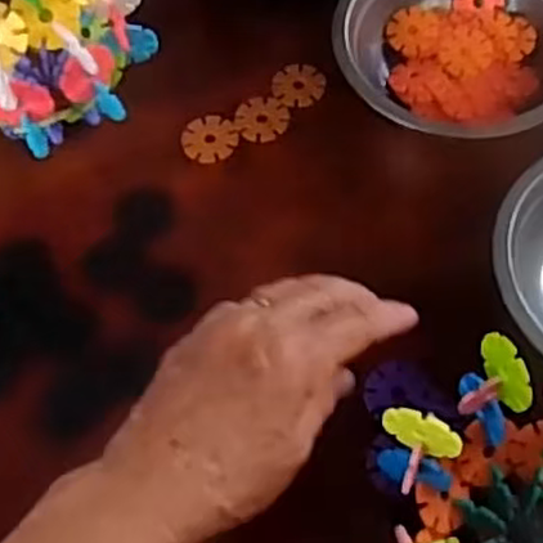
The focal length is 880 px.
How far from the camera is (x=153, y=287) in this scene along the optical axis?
0.468 m

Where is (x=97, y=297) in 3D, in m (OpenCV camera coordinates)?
(-0.089, 0.013, 0.468)

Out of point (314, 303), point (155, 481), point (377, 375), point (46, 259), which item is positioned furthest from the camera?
point (46, 259)

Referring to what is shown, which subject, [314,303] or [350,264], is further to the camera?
[350,264]

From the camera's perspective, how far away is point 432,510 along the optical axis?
37.0 centimetres

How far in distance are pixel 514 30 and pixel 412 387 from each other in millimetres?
229

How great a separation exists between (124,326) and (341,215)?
0.129m

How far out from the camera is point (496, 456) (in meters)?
0.384

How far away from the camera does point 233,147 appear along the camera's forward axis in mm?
502

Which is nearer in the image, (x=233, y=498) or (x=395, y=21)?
(x=233, y=498)

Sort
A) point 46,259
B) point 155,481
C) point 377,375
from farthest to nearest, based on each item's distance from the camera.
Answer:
point 46,259 → point 377,375 → point 155,481

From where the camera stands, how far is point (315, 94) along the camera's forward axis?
0.514 meters

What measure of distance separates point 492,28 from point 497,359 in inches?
9.61

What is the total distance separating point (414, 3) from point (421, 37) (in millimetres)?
25

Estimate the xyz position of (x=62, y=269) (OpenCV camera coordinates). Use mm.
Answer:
(-108, -2, 475)

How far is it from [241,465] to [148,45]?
26.1cm

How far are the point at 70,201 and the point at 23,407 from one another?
11.4 centimetres

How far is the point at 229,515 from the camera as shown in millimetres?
326

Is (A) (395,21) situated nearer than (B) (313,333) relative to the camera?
No

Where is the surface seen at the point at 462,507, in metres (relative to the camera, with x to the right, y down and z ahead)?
(0.082, 0.100, 0.375)

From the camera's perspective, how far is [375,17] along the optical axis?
514 millimetres

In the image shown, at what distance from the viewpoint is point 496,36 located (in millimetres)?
501

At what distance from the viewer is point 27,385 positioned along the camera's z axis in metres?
0.453
